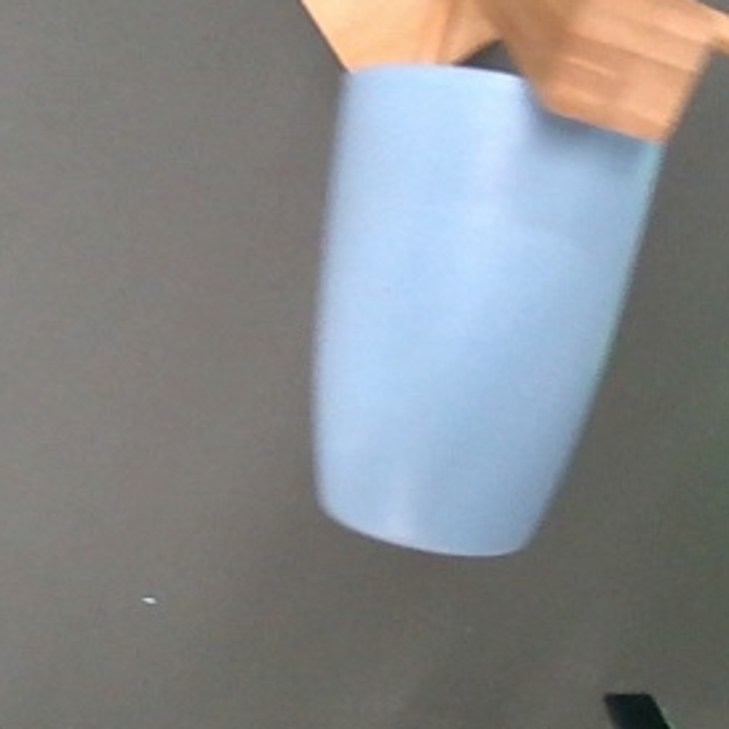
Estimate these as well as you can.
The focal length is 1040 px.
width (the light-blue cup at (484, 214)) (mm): 70
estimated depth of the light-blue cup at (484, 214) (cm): 22.0
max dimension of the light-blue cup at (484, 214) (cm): 11.0
